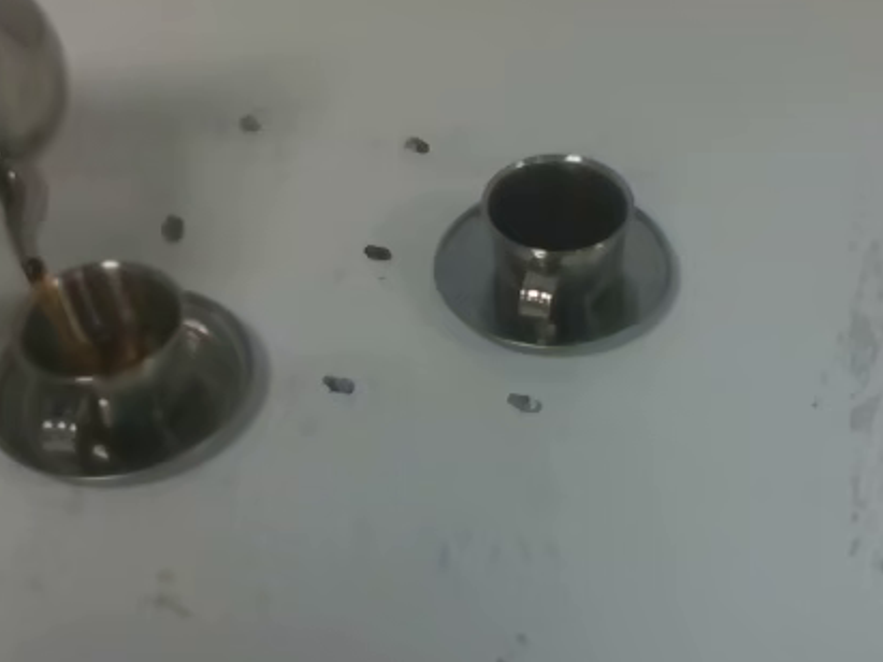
I'm about to grab the small steel teacup at pixel (557, 211). How wide is it (centimeters)? Format: JSON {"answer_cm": 5}
The small steel teacup at pixel (557, 211) — depth (centimeters)? Format: JSON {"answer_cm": 50}
